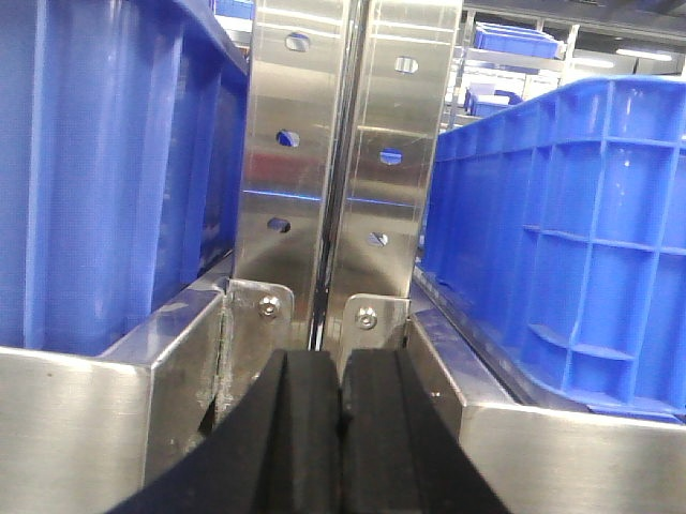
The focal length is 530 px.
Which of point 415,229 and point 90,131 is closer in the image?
point 90,131

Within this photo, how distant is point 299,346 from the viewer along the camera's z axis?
341 mm

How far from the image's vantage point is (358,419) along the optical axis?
8.5 cm

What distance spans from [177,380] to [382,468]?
0.179m

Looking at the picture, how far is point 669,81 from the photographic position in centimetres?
25.5

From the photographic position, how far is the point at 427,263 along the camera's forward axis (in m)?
0.611

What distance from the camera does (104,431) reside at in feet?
0.643

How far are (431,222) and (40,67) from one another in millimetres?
480

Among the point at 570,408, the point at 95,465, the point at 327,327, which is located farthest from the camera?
the point at 327,327

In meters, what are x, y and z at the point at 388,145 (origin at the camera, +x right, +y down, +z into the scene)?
(0.032, -0.049, 0.303)

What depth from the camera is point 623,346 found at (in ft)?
0.887

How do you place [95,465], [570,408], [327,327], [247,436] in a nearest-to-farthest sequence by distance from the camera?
1. [247,436]
2. [95,465]
3. [570,408]
4. [327,327]

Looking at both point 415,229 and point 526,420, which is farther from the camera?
point 415,229

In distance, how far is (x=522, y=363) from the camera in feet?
1.021

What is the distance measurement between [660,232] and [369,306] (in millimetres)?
159

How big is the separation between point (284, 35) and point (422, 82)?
0.079 m

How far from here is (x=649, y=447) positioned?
0.692 ft

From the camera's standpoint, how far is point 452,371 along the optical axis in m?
0.244

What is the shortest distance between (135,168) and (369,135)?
0.128 m

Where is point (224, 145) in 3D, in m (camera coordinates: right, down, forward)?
(-0.078, -0.063, 0.387)

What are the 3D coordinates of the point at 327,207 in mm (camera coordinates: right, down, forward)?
(-3, -15, 319)

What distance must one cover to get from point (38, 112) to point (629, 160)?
265mm

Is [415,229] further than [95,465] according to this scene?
Yes
